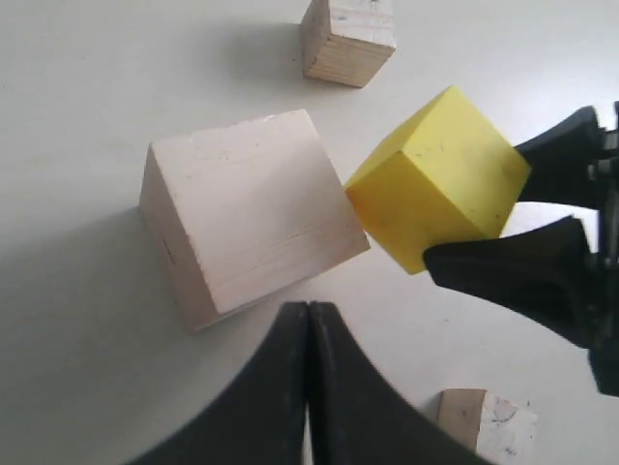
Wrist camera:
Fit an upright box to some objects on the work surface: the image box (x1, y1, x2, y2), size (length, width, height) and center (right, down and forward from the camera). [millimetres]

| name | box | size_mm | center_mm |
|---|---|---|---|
| large wooden block | [347, 87, 530, 273] | [58, 51, 127] | [43, -12, 258] |
| large wooden block | [140, 110, 368, 329] | [80, 78, 80] | [-35, -3, 248] |

